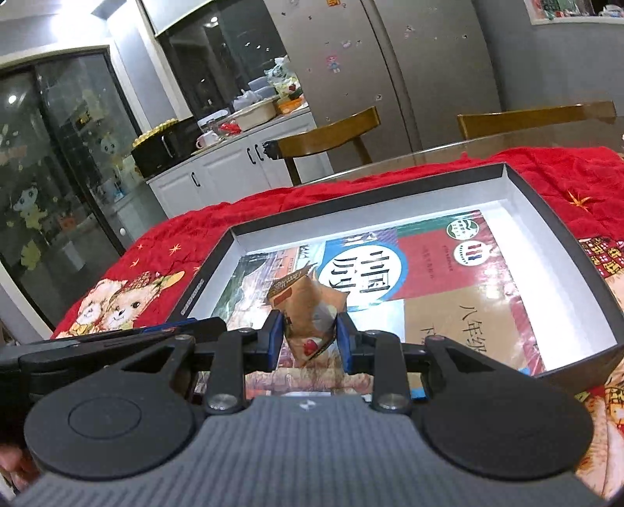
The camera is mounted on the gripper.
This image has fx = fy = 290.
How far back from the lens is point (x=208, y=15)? Roughly 64.6 in.
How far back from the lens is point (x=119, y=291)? Roughly 17.5 in.
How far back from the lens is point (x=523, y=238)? Roughly 7.6 in.
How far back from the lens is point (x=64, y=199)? Roughly 53.9 in.
